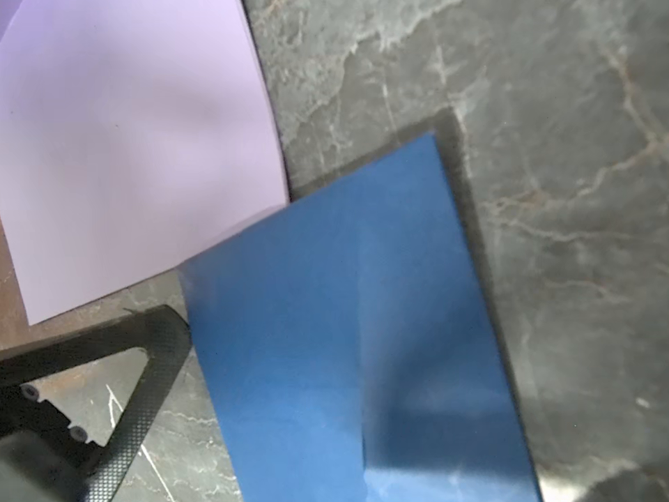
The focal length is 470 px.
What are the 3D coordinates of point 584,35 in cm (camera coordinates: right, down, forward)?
(3.9, -3.1, 7.0)

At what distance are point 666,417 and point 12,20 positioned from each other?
259mm

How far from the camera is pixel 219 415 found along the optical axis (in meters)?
0.16

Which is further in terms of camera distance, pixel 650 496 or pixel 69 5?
pixel 69 5

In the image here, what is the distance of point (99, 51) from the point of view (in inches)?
6.94

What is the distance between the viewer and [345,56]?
104 mm

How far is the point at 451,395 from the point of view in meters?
0.10

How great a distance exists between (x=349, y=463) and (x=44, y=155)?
0.18 meters

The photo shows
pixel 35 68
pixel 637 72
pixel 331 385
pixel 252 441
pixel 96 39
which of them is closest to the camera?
pixel 637 72

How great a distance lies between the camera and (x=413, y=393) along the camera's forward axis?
0.334ft

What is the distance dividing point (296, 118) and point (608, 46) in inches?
2.76

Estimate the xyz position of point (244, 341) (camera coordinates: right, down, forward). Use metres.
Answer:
(-0.025, 0.026, 0.144)

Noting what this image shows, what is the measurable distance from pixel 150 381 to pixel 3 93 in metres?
0.15

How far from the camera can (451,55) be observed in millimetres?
87

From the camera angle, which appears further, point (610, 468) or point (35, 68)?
point (35, 68)

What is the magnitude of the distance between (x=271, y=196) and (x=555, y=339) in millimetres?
78

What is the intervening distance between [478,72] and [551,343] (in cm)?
4.7

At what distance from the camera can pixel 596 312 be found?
0.07 m

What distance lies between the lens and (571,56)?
0.07m

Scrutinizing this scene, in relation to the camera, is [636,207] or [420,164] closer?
[636,207]

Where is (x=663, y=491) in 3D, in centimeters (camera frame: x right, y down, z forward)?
(5.6, 3.8, 6.7)

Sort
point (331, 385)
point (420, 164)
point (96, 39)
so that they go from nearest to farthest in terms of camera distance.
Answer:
point (420, 164)
point (331, 385)
point (96, 39)

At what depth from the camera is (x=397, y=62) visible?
0.312ft
